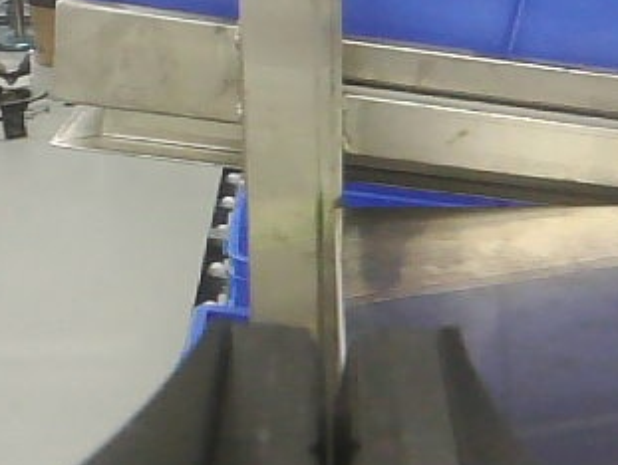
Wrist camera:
Say whether the steel shelf post near 287,28 is located less than 36in from the camera that shot this.
yep
Report the depth value at the spot at 132,110. [inches] Digits only.
25.8
How much farther from the viewer is the spot at 34,424 than the spot at 233,2, in inches? Digits only.
37.7
Tell me the distance from the camera to the spot at 68,126. [inches] Digits only.
27.8
Depth to the spot at 412,22, please. [inches] Digits only.
26.8
what depth is the spot at 189,8 at
[inches] Digits only.
26.5
